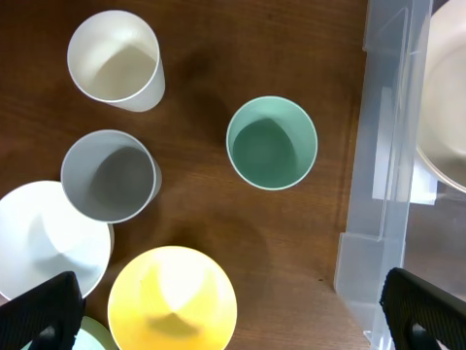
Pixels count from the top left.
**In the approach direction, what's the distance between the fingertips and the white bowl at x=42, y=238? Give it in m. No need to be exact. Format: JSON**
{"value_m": 0.20}

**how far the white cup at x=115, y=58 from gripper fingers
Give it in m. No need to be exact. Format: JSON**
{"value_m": 0.30}

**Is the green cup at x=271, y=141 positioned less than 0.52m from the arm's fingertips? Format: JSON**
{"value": true}

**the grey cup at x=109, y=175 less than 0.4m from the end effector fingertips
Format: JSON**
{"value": true}

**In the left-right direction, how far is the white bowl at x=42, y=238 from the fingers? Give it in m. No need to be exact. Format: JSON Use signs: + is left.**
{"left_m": 0.21}

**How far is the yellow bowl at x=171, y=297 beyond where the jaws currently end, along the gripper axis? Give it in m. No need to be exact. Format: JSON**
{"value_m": 0.17}

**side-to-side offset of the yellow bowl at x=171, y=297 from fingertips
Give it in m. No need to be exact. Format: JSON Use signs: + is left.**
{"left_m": 0.07}

